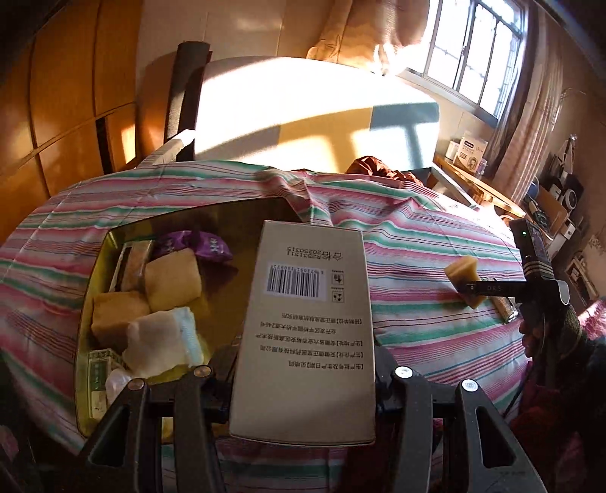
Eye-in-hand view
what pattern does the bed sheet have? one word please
stripes
How far does the carton @ (306, 326) lie from the point of view of this shot? Use a full sentence.
The z-distance from the camera to the carton @ (306, 326) is 8.6 centimeters.
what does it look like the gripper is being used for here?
it seems to be moving small items between the bed and a gold-colored tray.
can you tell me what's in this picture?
a gripper is by a box with printed text and a barcode, above a bed where a tray holds sponge-like blocks and other small things, while another gripper is at the right near a sunny window.
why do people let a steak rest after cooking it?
so it keeps its juices
